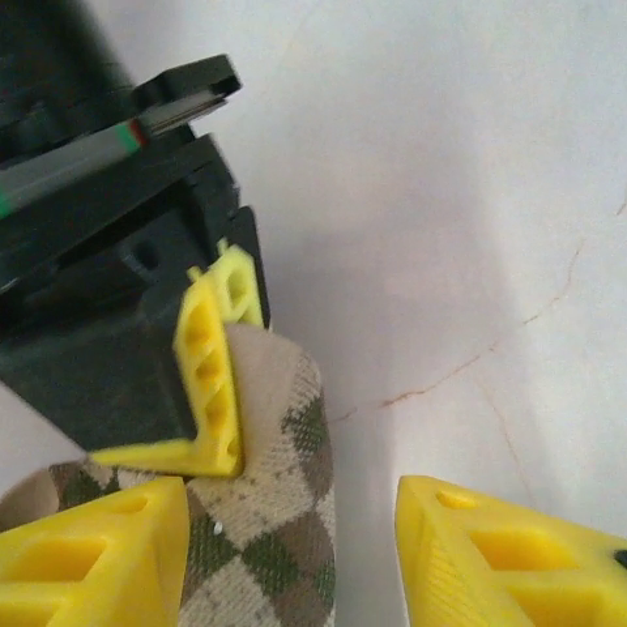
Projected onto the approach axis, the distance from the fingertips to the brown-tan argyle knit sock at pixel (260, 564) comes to 12 mm.
